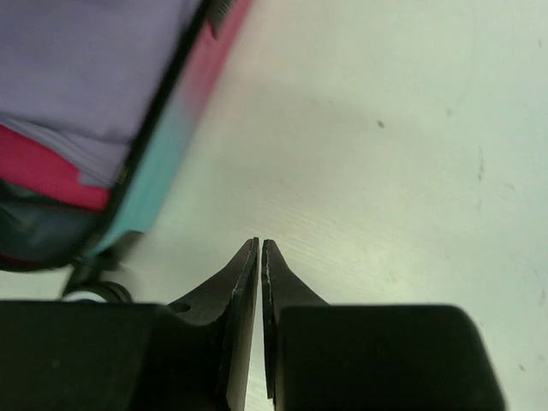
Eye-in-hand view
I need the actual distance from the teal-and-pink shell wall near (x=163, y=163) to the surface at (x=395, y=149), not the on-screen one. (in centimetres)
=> 22.5 cm
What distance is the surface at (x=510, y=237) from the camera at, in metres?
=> 0.327 m
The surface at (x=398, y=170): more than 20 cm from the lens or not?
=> yep
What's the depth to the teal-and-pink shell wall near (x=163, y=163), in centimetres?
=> 28.0 cm
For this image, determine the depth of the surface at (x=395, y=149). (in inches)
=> 13.4 in
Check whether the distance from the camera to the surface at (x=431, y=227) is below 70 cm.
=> yep
